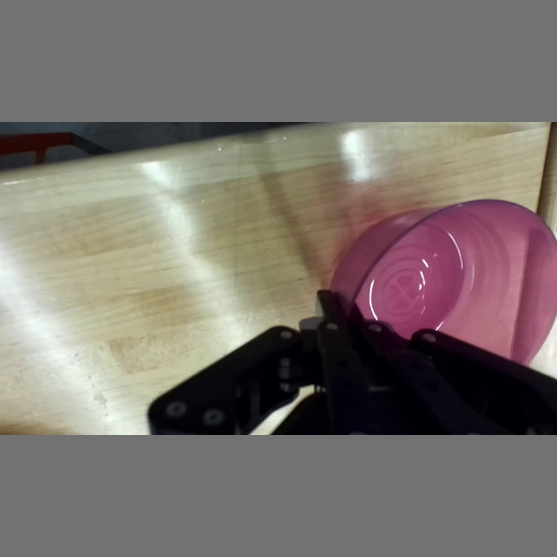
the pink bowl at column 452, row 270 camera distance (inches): 7.6
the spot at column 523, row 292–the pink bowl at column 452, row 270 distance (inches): 1.5
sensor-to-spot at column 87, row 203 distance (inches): 6.2
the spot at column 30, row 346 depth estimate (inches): 7.1
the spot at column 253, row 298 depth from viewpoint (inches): 7.4
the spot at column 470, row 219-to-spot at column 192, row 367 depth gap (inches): 1.1
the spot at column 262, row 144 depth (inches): 6.2
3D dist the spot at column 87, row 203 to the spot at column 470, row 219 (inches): 7.8
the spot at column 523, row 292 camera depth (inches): 7.0
